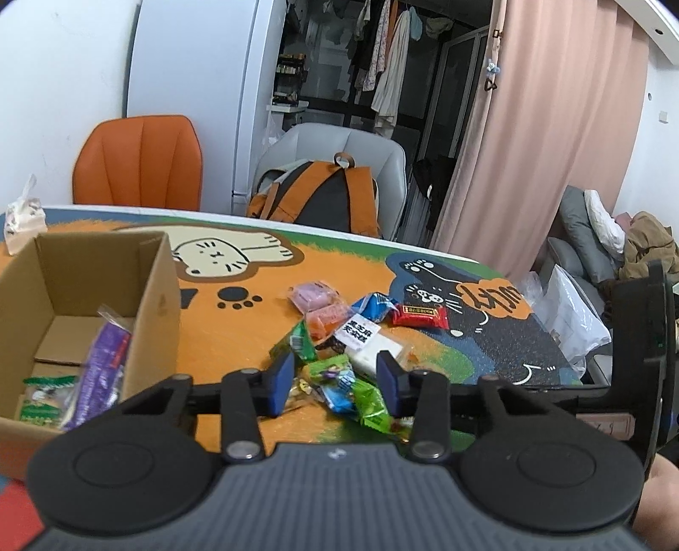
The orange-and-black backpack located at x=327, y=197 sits thirty-two inches from the camera.
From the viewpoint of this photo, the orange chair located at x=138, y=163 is thirty-five inches away.
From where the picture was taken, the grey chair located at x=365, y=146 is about thirty-six inches away.
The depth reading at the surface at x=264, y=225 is twenty-one inches.
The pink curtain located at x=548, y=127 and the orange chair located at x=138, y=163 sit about seventy-nine inches from each other.
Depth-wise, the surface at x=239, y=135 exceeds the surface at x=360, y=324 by twenty-eight inches.
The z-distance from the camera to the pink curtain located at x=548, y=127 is fifty-three inches.
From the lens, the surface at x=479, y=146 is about fifty-five inches away.
